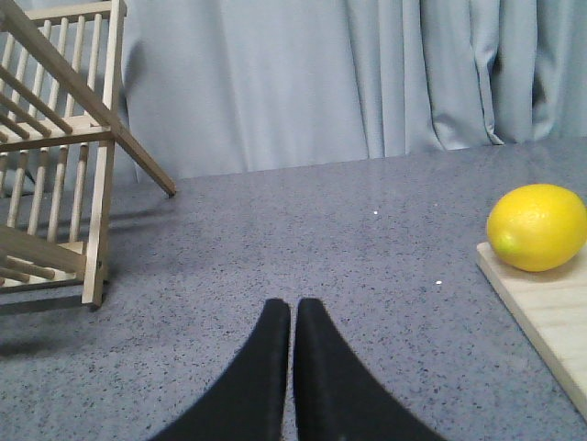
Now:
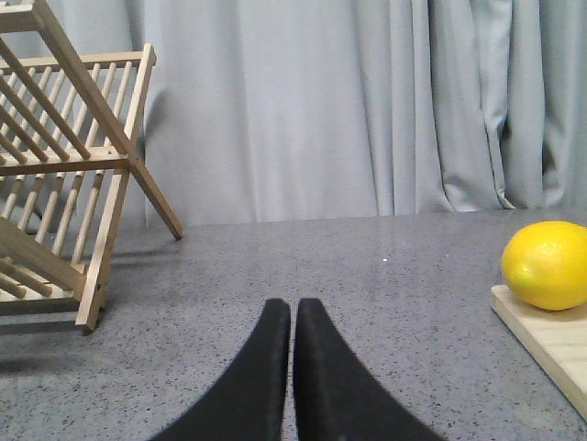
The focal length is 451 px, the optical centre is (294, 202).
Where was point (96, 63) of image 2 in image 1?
[64, 18]
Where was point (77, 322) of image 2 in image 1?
[83, 300]
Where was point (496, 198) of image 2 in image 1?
[485, 135]
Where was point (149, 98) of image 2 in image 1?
[124, 51]
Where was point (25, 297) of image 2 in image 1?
[29, 281]
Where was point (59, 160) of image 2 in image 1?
[40, 136]
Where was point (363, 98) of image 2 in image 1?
[350, 37]
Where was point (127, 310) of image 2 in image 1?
[130, 282]
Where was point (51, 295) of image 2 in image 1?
[55, 277]
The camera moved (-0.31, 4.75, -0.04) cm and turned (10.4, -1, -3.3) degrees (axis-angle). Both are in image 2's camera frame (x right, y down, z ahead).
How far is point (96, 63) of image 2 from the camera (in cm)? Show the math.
Match in image 1: (64, 18)
Lens distortion: small
With the camera's turn undone = (64, 18) rotated by (-10.4, 1, 3.3) degrees = (94, 97)
Parallax in y = 97 - 63 = 34 px
Pixels from centre = 97 - 202 = -105 px
Depth = (focal length × move down - pixels from centre × move ahead) / parallax = (451 × 4.75 - (-105) × (-0.04)) / 34 = (2142.25 - 4.2) / 34 = 2138.05 / 34 = 62.9 cm
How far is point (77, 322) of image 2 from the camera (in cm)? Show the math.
Match in image 1: (83, 300)
Lens distortion: small
With the camera's turn undone = (83, 300) rotated by (-10.4, 1, 3.3) degrees = (73, 376)
Parallax in y = 376 - 322 = 54 px
Pixels from centre = 376 - 202 = 174 px
Depth = (focal length × move down - pixels from centre × move ahead) / parallax = (451 × 4.75 - 174 × (-0.04)) / 54 = (2142.25 - (-6.96)) / 54 = 2149.21 / 54 = 39.8 cm
